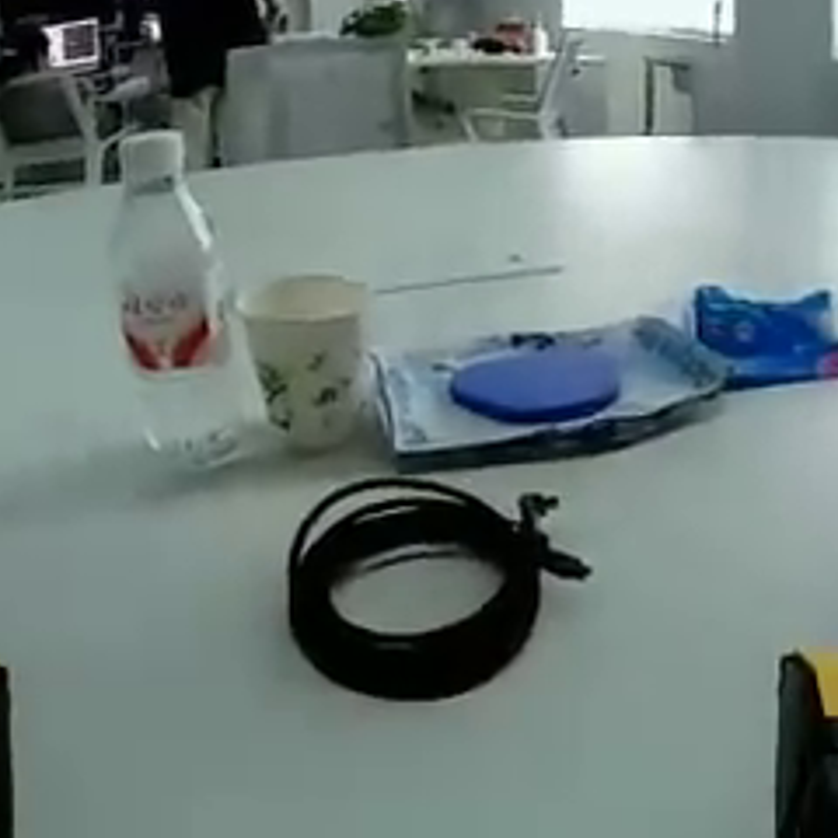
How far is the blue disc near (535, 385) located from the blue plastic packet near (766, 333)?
approximately 186 mm

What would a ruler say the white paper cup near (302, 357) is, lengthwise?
approximately 96 mm

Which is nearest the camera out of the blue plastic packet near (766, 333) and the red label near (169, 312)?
the red label

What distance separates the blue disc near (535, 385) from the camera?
approximately 433 mm

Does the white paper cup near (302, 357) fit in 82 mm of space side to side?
yes

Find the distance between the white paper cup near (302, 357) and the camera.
approximately 372 mm

